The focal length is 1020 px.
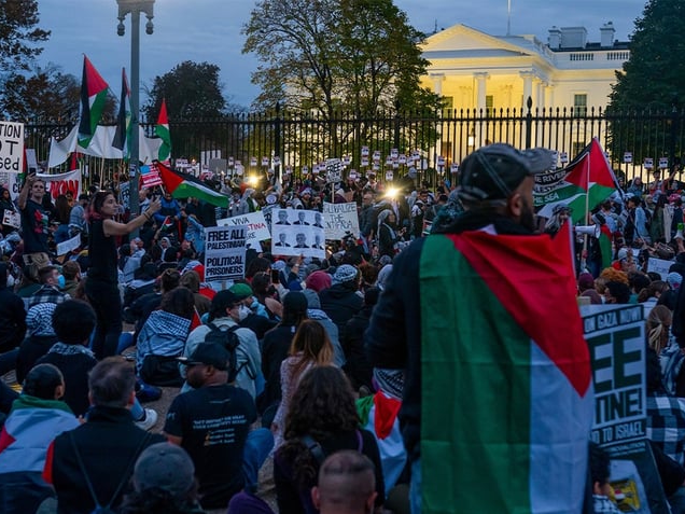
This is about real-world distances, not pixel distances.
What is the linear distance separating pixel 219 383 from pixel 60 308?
1.45m

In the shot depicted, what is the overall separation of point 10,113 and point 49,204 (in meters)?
26.2

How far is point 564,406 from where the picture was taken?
9.73ft

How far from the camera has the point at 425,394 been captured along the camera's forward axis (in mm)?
2988

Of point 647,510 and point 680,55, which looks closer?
point 647,510

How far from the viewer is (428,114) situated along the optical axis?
39.0 meters

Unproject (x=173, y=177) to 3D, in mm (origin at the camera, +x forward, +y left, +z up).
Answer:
(14428, 2386, 1128)

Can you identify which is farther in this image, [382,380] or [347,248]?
[347,248]

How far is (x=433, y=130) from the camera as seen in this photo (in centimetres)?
3428

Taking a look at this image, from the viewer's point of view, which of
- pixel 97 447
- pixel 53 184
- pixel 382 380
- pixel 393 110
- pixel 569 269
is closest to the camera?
pixel 569 269

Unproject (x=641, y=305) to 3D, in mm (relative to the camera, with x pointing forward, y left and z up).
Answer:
(4002, -1155, -187)

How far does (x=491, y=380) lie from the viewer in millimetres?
2944

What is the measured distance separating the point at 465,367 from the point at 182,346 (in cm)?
624

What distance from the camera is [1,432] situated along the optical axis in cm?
502

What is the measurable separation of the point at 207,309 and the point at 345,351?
1766mm

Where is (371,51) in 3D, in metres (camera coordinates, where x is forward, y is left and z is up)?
(38.59, -1.07, 7.74)

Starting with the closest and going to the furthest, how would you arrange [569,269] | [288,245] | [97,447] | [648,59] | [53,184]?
[569,269] → [97,447] → [288,245] → [53,184] → [648,59]

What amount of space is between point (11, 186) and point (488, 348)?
19.8 meters

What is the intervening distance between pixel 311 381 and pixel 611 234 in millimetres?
14468

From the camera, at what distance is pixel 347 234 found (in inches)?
667

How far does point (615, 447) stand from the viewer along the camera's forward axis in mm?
3900

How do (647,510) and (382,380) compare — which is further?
(382,380)

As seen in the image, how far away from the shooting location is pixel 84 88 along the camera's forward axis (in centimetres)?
1798
